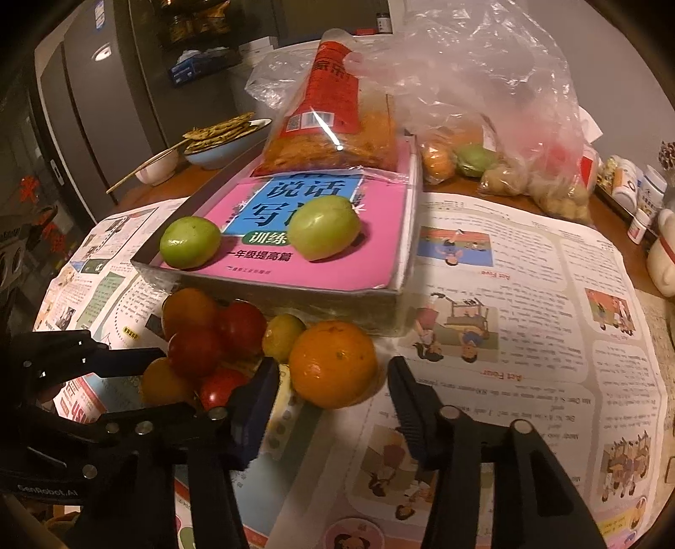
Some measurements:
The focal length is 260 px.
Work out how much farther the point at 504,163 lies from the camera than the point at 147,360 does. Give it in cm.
approx. 8.1 cm
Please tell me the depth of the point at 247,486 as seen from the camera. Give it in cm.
approx. 9.9 cm
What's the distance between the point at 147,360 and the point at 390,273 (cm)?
approx. 17.1 cm
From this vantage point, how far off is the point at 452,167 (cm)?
approx. 23.8 cm
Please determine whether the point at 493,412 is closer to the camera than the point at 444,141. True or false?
true
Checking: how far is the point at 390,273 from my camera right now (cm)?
approx. 16.1 cm
